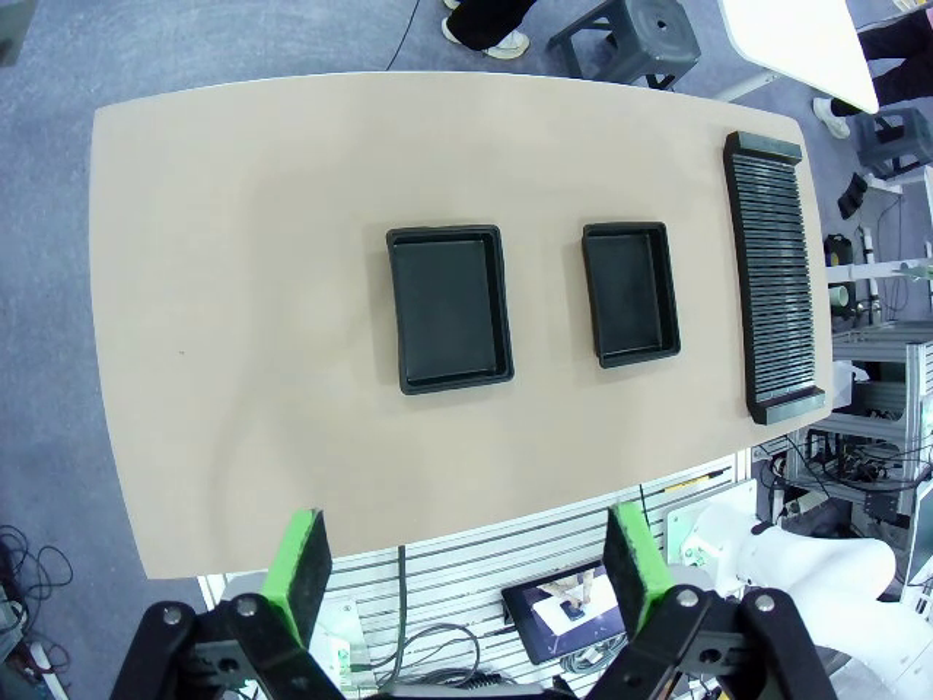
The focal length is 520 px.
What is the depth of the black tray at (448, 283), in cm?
61.5
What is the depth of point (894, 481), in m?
1.376
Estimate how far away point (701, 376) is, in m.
0.758
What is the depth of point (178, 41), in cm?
122.8
